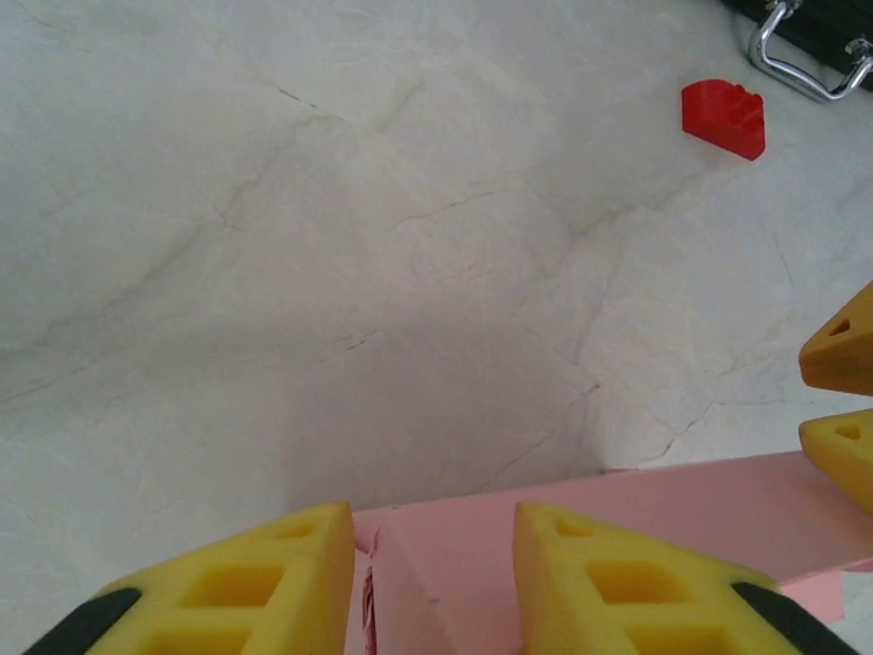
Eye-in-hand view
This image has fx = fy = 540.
sideways alignment to the small red block @ (723, 115)	Right: 183 millimetres
the small red block @ (723, 115) offset from the jaw tips along pointing direction	286 millimetres
